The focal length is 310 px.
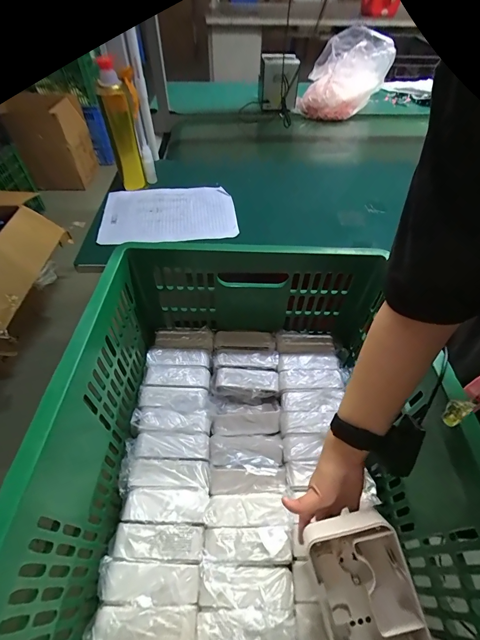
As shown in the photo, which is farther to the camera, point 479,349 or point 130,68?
point 130,68

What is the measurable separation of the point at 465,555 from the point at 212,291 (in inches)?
19.55

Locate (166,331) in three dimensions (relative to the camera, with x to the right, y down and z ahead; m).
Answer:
(-0.156, 0.026, 0.659)

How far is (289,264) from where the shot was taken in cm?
54.2

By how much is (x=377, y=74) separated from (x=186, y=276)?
99.6 cm

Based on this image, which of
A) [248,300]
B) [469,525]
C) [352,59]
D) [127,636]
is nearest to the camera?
[469,525]

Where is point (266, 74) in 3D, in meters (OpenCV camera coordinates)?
(0.085, -0.803, 1.006)

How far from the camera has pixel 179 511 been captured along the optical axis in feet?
1.499

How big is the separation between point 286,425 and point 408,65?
82.54 inches

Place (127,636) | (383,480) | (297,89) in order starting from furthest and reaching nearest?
(297,89) > (383,480) > (127,636)

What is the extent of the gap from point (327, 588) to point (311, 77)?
4.521ft

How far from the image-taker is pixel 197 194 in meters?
0.734

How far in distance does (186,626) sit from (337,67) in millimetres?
1389

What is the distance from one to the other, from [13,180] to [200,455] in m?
2.086

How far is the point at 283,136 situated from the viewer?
1068 mm

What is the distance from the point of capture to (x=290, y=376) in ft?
1.984

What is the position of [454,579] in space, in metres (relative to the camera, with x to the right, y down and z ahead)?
(0.235, 0.284, 0.337)

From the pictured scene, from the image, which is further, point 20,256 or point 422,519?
point 20,256

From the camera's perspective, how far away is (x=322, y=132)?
110.1 cm

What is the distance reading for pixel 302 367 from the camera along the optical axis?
615mm

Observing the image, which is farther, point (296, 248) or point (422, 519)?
point (296, 248)

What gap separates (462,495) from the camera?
328mm

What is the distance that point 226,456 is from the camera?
0.518 meters
